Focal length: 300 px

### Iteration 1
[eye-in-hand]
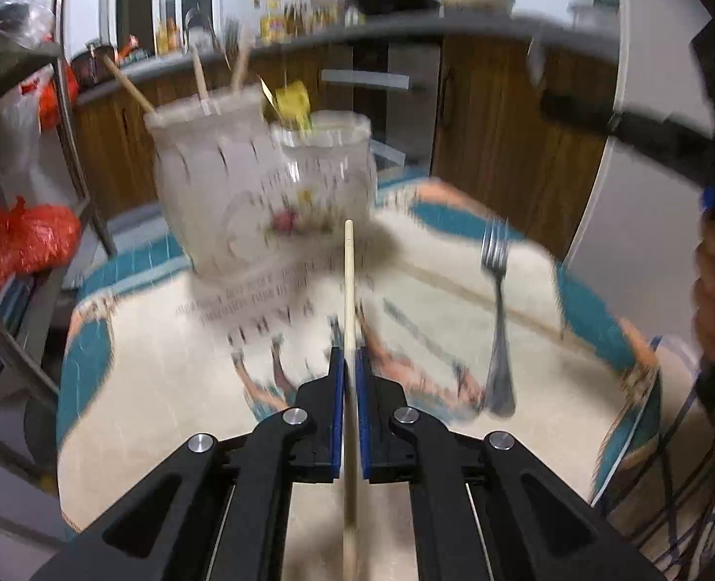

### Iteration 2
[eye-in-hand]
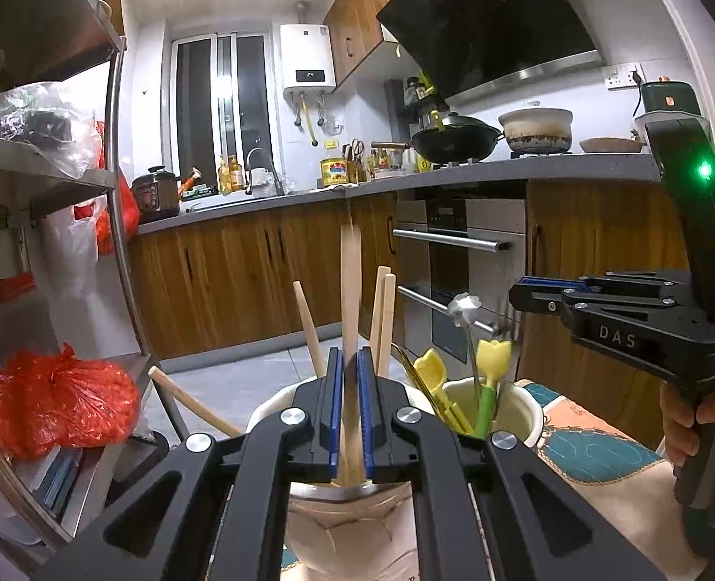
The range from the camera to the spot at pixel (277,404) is 0.14 m.
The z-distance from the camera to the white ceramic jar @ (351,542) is 0.09 m.
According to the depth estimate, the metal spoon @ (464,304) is 0.21 m from the camera.
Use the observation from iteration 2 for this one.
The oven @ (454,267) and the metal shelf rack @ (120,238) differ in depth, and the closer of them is the metal shelf rack.
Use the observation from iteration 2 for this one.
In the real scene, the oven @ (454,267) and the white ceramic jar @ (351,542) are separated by 0.81 m, point to point.
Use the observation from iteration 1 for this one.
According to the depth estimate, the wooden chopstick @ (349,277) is 0.17 m from the camera.
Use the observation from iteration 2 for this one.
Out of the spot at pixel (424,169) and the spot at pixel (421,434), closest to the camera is the spot at pixel (421,434).
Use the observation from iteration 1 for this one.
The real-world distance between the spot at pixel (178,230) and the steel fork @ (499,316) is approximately 0.23 m.
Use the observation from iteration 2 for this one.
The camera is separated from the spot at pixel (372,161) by 1.71 m.
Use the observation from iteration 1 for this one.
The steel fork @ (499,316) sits 0.20 m from the camera.
